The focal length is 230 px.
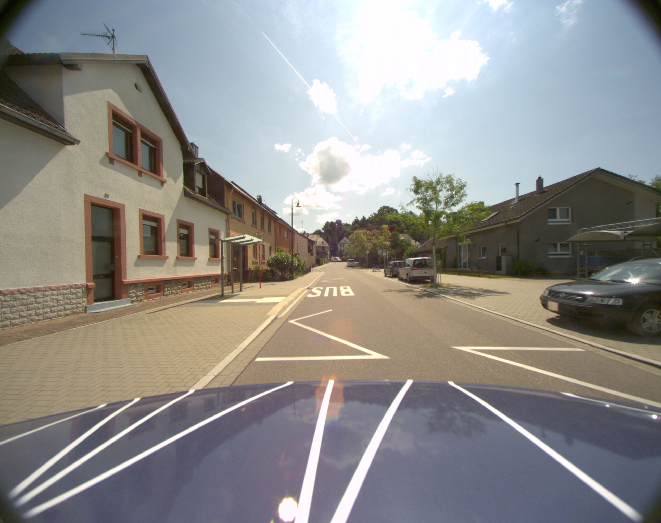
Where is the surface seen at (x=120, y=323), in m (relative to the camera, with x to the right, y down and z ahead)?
(-5.78, 1.62, 6.35)

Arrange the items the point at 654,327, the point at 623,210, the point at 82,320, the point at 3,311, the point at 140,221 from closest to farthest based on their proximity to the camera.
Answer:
the point at 654,327, the point at 3,311, the point at 82,320, the point at 140,221, the point at 623,210

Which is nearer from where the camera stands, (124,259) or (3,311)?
(3,311)

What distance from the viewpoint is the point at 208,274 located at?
43.5 feet

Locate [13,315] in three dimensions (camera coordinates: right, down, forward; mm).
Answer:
(-7359, 1188, 5360)

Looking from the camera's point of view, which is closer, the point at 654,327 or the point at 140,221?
the point at 654,327

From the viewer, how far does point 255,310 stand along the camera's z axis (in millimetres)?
7562

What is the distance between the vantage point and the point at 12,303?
534cm

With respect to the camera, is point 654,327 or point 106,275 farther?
point 106,275

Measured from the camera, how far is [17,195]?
215 inches

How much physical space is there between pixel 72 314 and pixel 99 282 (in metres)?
1.26

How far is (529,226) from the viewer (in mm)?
18544

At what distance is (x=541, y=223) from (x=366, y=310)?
19.3 metres

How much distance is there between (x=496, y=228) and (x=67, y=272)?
1034 inches

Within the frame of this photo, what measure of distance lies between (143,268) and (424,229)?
43.9 ft

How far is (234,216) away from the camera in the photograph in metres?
17.4

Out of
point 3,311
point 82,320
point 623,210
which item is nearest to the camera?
point 3,311

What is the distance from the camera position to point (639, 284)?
568cm

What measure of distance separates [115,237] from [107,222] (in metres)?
0.57

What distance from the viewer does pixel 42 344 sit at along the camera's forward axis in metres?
4.79

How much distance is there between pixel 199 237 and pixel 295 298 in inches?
269

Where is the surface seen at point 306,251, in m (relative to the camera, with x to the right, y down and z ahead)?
(-6.04, -2.96, 56.34)

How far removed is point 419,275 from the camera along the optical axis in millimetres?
15003
